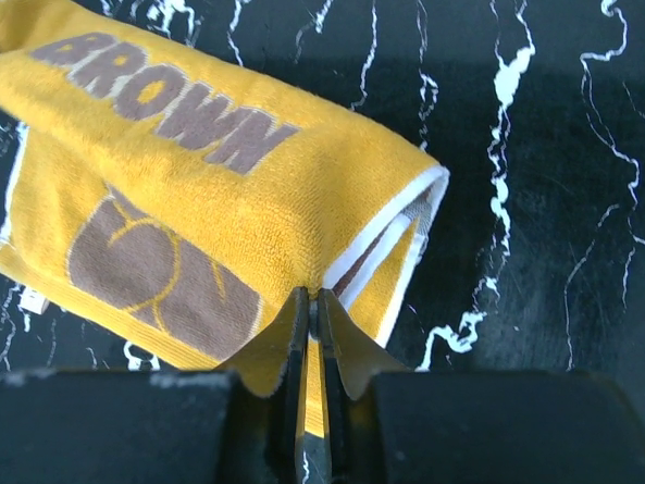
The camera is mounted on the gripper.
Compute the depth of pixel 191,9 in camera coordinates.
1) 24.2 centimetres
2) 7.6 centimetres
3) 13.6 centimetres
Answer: 1)
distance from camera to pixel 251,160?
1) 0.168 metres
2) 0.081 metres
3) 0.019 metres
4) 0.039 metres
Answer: 1)
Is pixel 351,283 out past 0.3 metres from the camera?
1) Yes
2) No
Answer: 2)
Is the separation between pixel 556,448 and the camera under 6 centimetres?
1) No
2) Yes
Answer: 2)
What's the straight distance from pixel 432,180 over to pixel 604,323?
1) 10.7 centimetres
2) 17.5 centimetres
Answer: 1)
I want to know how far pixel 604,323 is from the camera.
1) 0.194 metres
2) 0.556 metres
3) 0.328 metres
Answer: 1)
